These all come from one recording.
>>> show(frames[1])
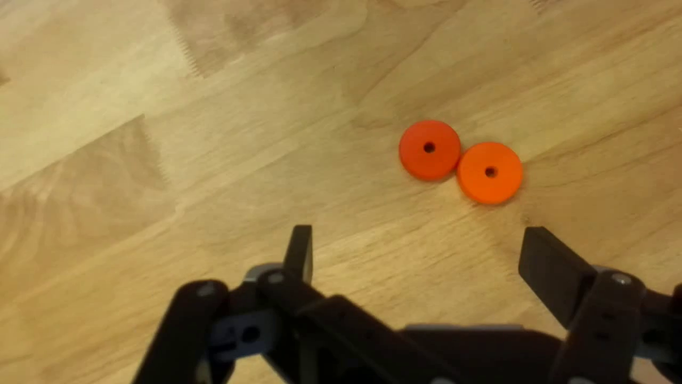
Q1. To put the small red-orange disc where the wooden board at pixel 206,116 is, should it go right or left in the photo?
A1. left

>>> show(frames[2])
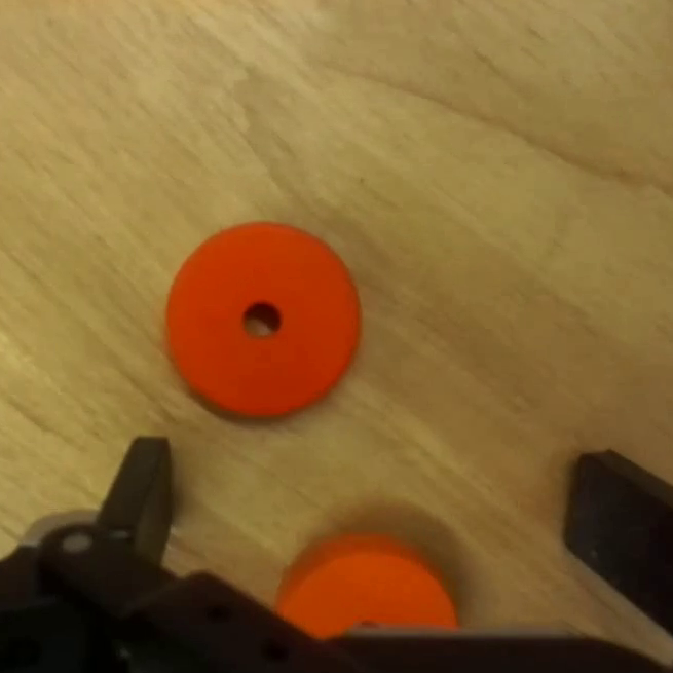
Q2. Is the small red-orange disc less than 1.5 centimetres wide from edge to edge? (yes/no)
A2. no

